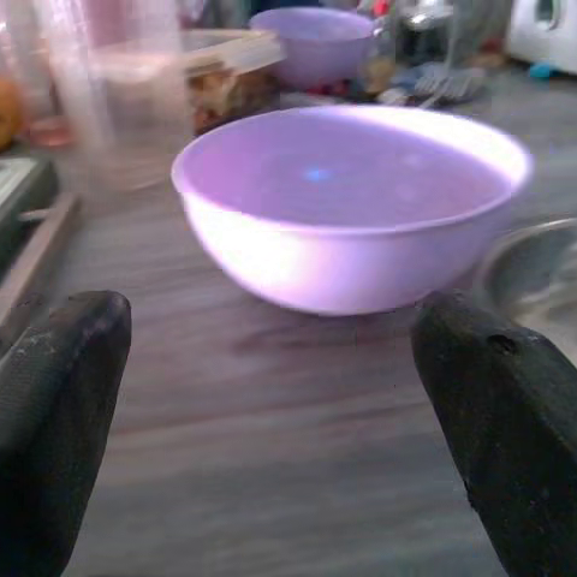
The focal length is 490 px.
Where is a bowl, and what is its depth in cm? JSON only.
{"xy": [333, 209], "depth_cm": 23.9}
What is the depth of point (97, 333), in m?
0.081
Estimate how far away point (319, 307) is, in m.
0.178
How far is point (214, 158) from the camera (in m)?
0.227
